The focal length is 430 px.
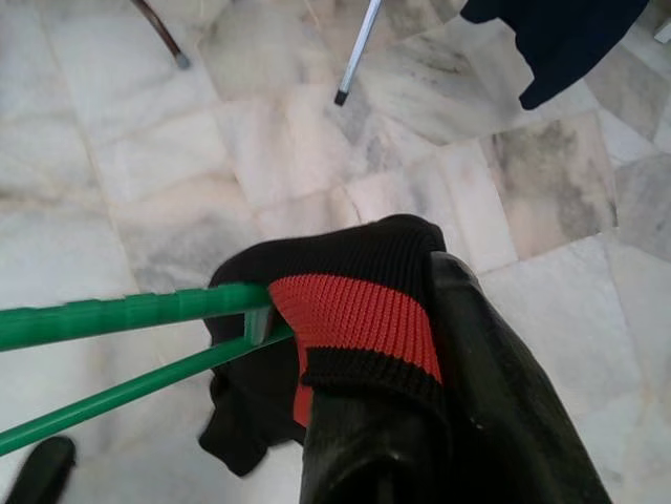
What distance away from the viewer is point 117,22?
91.6cm

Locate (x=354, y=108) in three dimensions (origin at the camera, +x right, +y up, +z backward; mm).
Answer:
(41, 313, -948)

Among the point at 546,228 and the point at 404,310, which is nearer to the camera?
the point at 404,310

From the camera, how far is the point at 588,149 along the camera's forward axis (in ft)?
3.388

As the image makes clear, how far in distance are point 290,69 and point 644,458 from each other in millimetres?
1076

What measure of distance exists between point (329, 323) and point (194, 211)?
80.1 cm

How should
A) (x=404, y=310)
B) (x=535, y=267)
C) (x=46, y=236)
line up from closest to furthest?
(x=404, y=310) → (x=46, y=236) → (x=535, y=267)

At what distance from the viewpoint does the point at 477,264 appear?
0.875 metres

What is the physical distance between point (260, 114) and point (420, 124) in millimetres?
360

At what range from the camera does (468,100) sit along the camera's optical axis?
101.6 cm

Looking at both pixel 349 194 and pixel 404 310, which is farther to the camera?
pixel 349 194

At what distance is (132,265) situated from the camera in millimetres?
761

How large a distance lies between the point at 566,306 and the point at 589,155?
1.299 feet

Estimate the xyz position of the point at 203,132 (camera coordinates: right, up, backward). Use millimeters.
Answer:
(-272, 237, -865)

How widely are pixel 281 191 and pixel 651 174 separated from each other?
909mm

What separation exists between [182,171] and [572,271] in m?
0.840

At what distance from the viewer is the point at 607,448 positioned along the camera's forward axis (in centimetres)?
81.8

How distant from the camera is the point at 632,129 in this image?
3.548 ft

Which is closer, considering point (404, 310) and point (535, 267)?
point (404, 310)

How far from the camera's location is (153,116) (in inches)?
33.88

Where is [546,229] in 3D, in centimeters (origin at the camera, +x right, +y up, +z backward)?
(46.3, 4.3, -93.4)

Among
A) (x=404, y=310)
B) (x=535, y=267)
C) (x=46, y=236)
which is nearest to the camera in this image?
(x=404, y=310)

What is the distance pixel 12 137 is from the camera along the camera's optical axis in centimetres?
80.2
